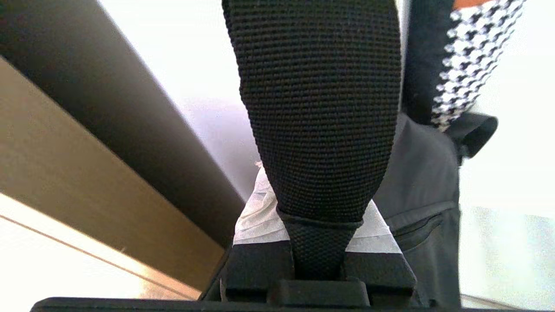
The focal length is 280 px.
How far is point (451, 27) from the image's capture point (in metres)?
0.393

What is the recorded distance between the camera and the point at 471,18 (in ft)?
1.242

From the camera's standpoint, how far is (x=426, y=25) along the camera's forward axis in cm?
41.7

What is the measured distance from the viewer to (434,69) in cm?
44.9

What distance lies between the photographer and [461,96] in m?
0.471

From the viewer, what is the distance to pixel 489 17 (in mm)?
378

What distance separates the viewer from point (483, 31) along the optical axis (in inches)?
15.45

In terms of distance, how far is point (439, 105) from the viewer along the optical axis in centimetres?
48.7

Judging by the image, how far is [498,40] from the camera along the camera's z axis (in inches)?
16.14
